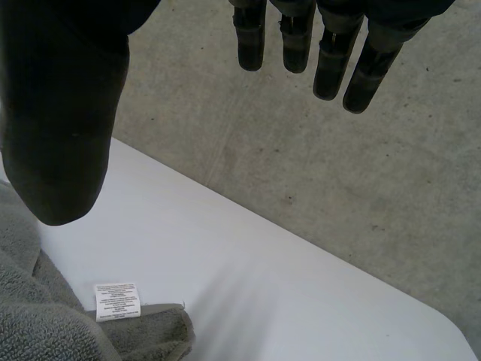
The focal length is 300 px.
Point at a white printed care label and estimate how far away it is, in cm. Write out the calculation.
Location: (117, 298)
Edges: (96, 303), (139, 301)
Span in the image = sqrt((139 - 96)^2 + (303 - 301)^2) = 43 px
Real span ≈ 4.4 cm
Distance = focal length * real span / span in the image = 300 * 4.4 / 43 = 30.7 cm
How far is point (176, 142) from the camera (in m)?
0.793
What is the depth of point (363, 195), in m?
0.666
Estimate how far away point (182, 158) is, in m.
0.796
